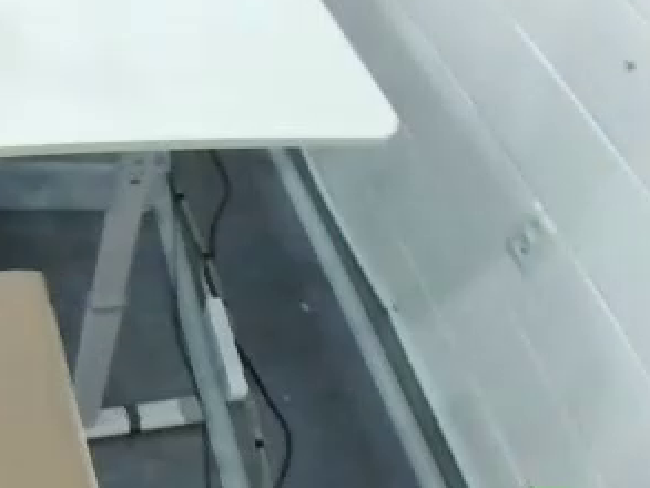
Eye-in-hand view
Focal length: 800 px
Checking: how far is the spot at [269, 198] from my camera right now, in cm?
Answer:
215.4 cm
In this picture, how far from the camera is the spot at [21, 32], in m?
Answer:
0.893 m
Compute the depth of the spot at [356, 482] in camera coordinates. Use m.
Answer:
1.657 m
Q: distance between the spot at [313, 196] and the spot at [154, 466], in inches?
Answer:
36.0 in
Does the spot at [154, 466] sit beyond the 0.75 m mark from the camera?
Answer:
yes
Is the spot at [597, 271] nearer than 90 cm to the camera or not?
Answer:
no
